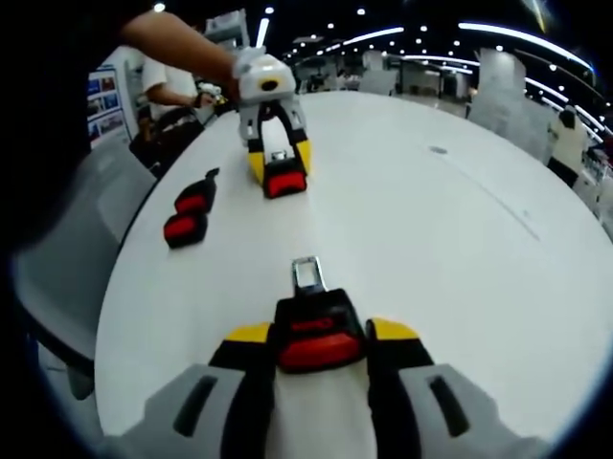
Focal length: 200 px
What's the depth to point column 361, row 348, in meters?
0.091 m
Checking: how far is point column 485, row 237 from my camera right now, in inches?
6.2 in
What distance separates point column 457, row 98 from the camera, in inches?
132.3 in
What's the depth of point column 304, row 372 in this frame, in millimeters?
100 mm
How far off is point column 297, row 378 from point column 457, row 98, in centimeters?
619.9 cm
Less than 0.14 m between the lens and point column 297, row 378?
yes
